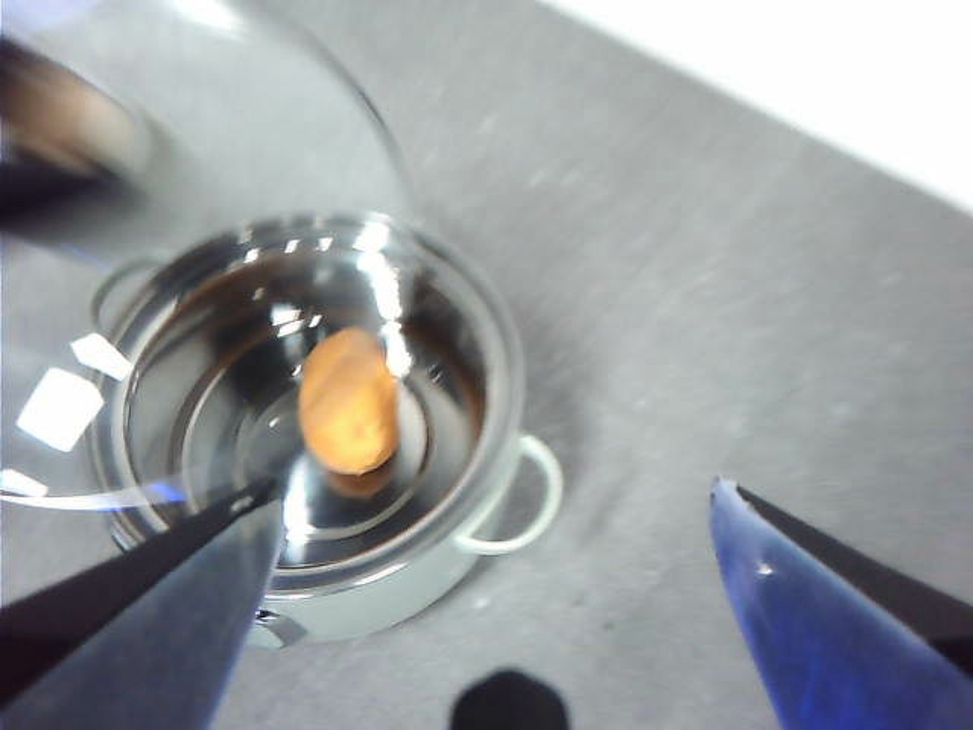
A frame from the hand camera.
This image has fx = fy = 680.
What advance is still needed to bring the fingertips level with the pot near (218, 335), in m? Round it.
0.31 meters in the pointing direction.

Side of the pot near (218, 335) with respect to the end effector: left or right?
Left for the pot near (218, 335).

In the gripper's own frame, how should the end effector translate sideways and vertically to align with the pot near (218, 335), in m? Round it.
The gripper should go 0.18 meters left and 0.07 meters down.

